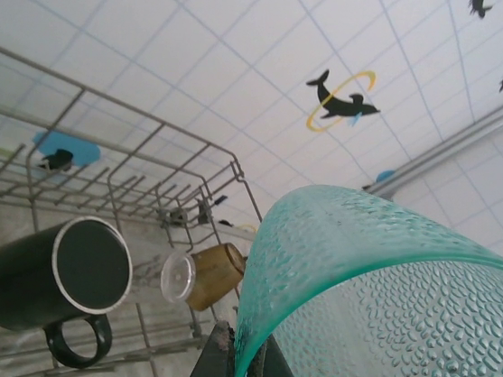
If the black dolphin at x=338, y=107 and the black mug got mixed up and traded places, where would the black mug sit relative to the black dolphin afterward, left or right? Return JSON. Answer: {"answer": "right"}
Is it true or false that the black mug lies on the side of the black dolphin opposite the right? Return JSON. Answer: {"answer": "true"}
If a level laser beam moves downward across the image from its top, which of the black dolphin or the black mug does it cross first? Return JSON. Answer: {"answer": "the black dolphin"}
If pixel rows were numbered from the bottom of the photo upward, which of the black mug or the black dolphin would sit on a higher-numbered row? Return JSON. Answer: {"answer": "the black dolphin"}
